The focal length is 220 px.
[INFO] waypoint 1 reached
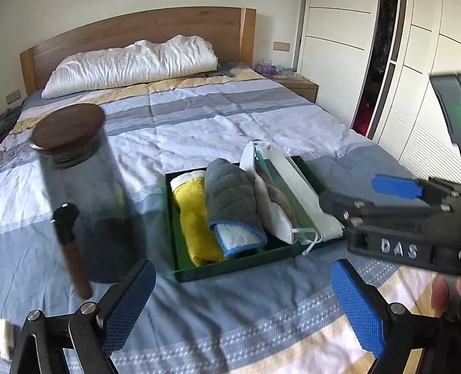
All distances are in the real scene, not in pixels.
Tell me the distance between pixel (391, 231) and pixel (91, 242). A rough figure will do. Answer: 11 inches
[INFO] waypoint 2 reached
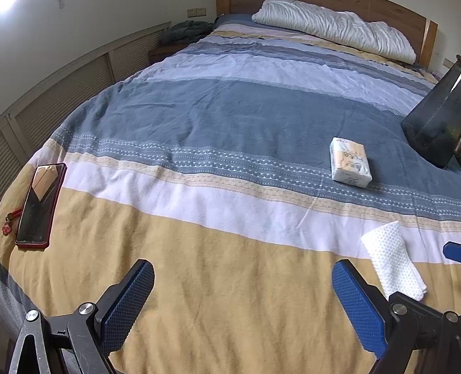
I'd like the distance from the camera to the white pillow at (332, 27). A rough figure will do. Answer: 37 inches
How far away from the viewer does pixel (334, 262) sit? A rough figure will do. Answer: 8 inches
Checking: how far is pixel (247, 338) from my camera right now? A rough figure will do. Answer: 6 inches
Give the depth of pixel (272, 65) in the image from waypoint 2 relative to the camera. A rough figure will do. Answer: 24 inches
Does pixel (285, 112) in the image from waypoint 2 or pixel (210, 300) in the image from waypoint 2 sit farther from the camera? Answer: pixel (285, 112) in the image from waypoint 2
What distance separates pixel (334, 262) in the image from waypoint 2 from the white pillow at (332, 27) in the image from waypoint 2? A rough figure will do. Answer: 52 inches
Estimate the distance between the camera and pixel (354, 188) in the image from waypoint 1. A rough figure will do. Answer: 17 inches
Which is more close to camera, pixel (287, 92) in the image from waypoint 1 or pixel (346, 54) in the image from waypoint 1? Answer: pixel (287, 92) in the image from waypoint 1
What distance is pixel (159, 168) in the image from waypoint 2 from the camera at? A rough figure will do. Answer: 11 inches
